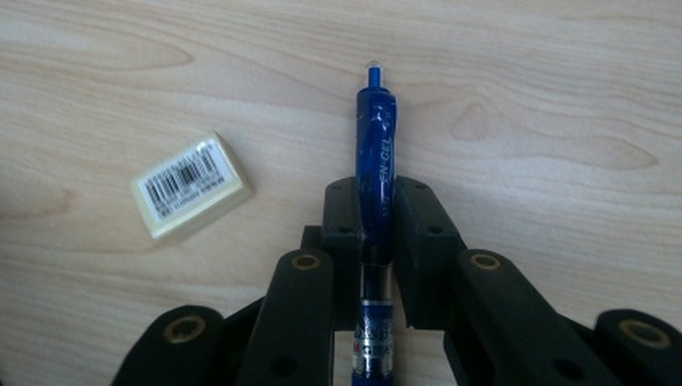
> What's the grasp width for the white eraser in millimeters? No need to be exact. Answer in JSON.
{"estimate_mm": 23}
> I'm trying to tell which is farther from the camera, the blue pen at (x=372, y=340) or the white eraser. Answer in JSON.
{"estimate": "white eraser"}
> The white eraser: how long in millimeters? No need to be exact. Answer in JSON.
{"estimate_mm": 33}
